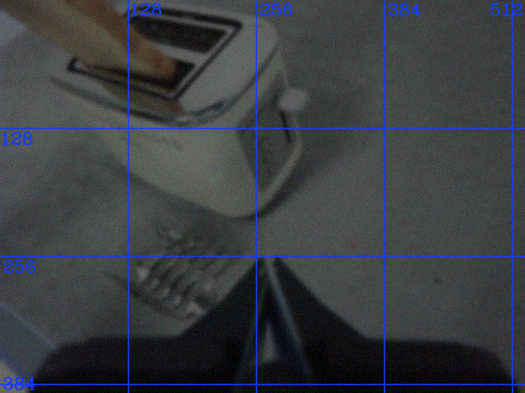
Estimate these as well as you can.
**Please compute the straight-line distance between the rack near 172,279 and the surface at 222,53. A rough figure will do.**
25 centimeters

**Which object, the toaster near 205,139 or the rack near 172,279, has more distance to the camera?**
The rack

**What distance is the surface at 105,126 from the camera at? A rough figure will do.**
40 centimeters

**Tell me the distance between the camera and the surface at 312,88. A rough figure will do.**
55 centimeters

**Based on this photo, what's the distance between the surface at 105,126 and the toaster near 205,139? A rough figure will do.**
15 centimeters

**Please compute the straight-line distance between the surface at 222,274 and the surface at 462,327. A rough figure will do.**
24 centimeters

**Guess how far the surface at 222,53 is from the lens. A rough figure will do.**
34 centimeters

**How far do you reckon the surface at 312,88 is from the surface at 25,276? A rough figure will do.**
47 centimeters

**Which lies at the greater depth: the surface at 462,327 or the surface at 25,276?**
The surface at 25,276

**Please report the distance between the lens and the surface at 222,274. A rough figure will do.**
42 centimeters

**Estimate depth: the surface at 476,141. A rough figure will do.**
44 centimeters

